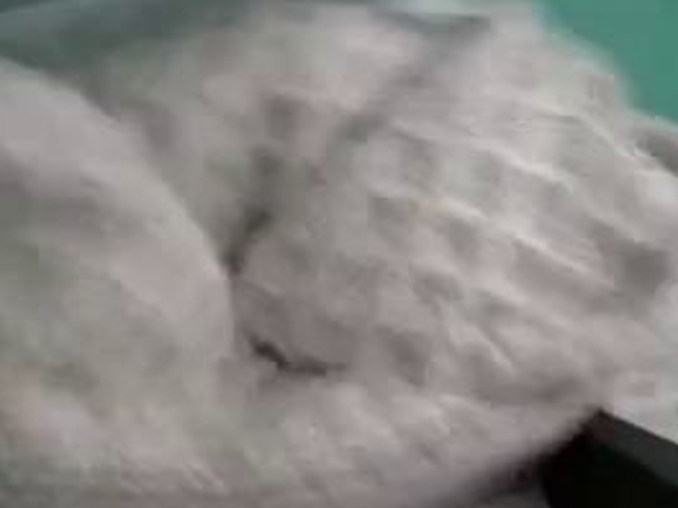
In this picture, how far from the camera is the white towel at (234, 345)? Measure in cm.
8.7
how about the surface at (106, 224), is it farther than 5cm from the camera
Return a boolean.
true
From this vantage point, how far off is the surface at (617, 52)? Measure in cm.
21.8
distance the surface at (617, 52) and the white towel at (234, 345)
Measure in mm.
166
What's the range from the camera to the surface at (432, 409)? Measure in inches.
3.3
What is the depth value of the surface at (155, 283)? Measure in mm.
81
